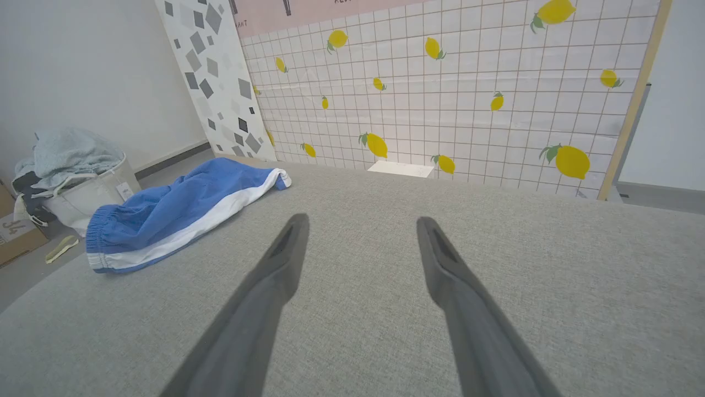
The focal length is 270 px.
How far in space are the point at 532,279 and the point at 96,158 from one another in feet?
5.492

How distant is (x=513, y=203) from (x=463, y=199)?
0.056 meters

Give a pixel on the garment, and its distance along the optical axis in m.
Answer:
(165, 215), 0.328 m

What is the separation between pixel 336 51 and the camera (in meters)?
0.902

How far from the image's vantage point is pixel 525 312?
7.71 inches

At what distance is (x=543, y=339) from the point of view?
17.8 cm

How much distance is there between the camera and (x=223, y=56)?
1.176 meters

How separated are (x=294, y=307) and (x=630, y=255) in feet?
0.976

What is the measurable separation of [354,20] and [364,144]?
0.406 meters

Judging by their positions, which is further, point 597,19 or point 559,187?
point 559,187

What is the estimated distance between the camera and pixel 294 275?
87mm

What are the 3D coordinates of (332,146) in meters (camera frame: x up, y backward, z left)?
(0.209, -1.125, 0.083)

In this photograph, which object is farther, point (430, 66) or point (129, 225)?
point (430, 66)

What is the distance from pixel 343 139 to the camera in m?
1.075

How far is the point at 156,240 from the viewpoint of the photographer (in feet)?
1.067

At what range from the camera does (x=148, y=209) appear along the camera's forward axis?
335mm

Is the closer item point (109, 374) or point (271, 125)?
point (109, 374)

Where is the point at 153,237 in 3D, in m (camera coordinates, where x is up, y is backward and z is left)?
(-0.050, -0.322, 0.242)
